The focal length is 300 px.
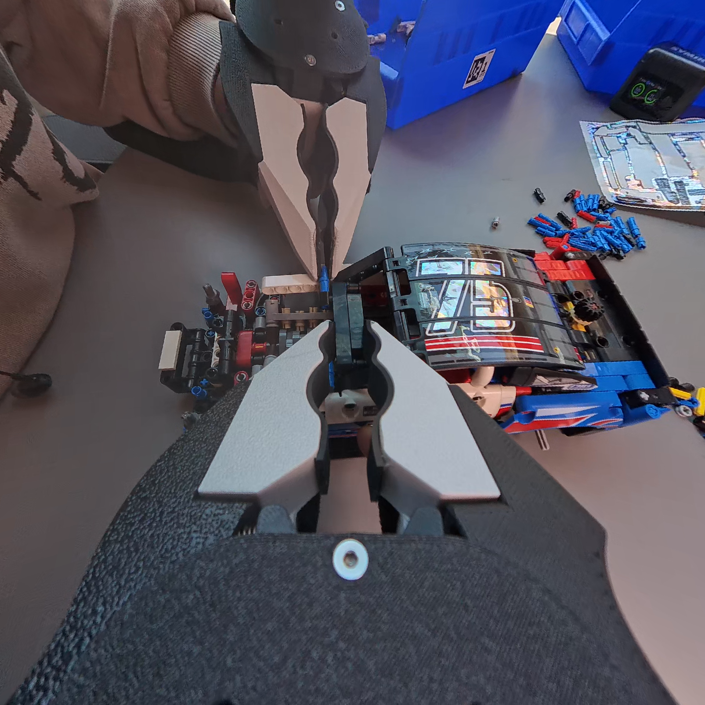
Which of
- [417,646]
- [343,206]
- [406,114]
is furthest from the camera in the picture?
[406,114]

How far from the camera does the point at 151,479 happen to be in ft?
0.215

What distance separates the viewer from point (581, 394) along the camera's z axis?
0.148 m

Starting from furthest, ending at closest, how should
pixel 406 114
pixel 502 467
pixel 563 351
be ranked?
pixel 406 114 > pixel 563 351 > pixel 502 467

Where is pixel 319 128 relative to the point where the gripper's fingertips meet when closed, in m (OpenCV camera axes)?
(-0.019, -0.114, 0.017)

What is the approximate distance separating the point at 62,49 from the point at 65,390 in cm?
24.0

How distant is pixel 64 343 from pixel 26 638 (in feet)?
0.494

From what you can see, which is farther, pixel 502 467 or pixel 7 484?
pixel 7 484

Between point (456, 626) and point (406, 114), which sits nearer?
point (456, 626)

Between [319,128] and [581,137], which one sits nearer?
[319,128]

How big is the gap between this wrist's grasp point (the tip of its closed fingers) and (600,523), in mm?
181

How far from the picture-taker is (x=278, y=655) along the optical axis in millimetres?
40

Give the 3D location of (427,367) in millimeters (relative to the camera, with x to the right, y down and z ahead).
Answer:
(26, 5, 101)

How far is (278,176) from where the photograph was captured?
0.153m

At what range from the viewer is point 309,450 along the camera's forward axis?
0.237ft

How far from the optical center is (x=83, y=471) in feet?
0.525

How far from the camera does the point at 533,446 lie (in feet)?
0.609

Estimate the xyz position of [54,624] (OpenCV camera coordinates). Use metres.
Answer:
(-0.133, 0.122, 0.132)

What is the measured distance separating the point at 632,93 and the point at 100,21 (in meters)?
0.549

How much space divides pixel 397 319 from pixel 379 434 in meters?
0.074

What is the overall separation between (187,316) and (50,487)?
0.385ft

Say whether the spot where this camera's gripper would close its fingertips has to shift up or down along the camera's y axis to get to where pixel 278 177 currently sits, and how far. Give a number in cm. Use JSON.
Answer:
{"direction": "up", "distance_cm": 7.6}

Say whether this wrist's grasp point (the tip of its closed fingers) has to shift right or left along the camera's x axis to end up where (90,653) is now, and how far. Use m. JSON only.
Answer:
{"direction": "left", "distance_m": 0.036}

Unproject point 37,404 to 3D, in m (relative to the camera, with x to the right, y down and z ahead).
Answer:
(-0.185, 0.030, 0.174)

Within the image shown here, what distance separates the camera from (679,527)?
170mm

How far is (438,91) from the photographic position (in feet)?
1.076

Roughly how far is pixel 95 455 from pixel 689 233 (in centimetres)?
51.8
